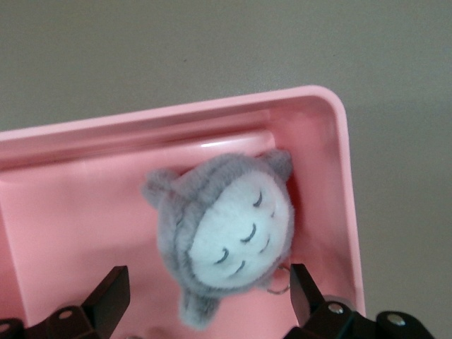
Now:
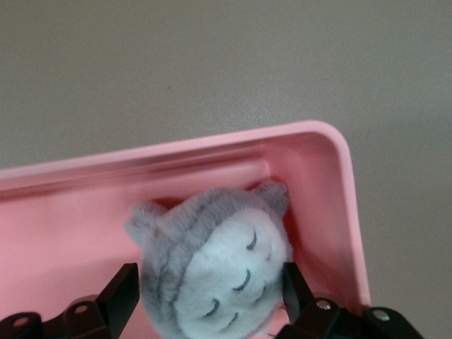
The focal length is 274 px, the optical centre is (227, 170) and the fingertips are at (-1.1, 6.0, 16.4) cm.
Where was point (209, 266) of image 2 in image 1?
[220, 220]
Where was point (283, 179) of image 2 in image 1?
[287, 147]
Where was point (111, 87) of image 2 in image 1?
[131, 59]
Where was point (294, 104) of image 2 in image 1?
[302, 78]
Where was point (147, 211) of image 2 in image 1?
[162, 176]
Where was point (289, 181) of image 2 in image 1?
[292, 148]
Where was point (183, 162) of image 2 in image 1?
[194, 132]
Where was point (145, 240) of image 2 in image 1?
[161, 200]
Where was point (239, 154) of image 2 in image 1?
[246, 125]
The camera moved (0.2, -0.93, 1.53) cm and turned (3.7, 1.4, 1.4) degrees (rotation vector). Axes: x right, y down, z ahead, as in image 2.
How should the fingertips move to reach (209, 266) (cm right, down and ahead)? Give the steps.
In image 1: (220, 220)
Lens distortion: small
Without the rotation = (220, 220) rotated by (-3.7, -1.4, -1.4) degrees = (215, 239)
Shift in y = 239 - 266 = -27 px
Pixels from centre = 239 - 170 = 69 px
Depth = (focal length * move down - pixels from centre * move ahead) / shift = (274 * (-0.93) - 69 * 1.53) / (-27) = (-254.82 - 105.57) / (-27) = -360.39 / (-27) = 13.3 cm
Right of the camera = (x - centre x) * depth / focal length = (209 - 227) * 13.3 / 274 = -0.9 cm
Down from the camera = (y - centre y) * depth / focal length = (266 - 170) * 13.3 / 274 = 4.7 cm
From the fingertips = (right, down, depth) - fingertips = (-0.9, 4.7, 13.3) - (-1.1, 6.0, 16.4) = (0.2, -1.3, -3.1) cm
Would the fingertips close on that exact spot? maybe
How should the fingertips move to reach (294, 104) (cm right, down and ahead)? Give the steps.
In image 1: (302, 78)
Lens distortion: small
Without the rotation = (302, 78) rotated by (-3.7, -1.4, -1.4) degrees = (291, 96)
Shift in y = 96 - 104 = -8 px, too small to triangulate
Depth ~ 19.7 cm
Right of the camera = (x - centre x) * depth / focal length = (294 - 227) * 19.7 / 274 = 4.8 cm
Down from the camera = (y - centre y) * depth / focal length = (104 - 170) * 19.7 / 274 = -4.7 cm
From the fingertips = (right, down, depth) - fingertips = (4.8, -4.7, 19.7) - (-1.1, 6.0, 16.4) = (5.9, -10.7, 3.3) cm
Would the fingertips close on that exact spot? no
